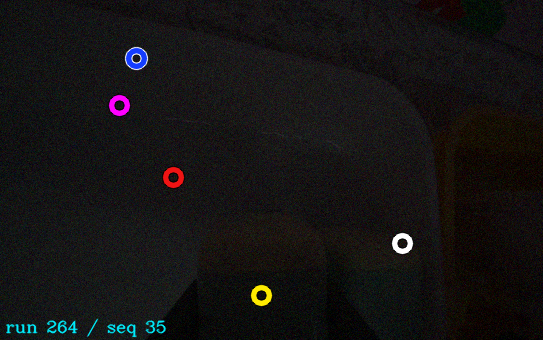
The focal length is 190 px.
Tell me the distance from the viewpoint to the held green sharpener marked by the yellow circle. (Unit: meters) 0.070m
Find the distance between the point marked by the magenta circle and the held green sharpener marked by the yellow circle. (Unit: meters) 0.175m
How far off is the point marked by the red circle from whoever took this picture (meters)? 0.159m
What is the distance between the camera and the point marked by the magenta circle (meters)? 0.155m
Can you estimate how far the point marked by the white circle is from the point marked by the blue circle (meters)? 0.202m
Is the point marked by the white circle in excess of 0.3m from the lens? nope
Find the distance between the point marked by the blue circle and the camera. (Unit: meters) 0.129m
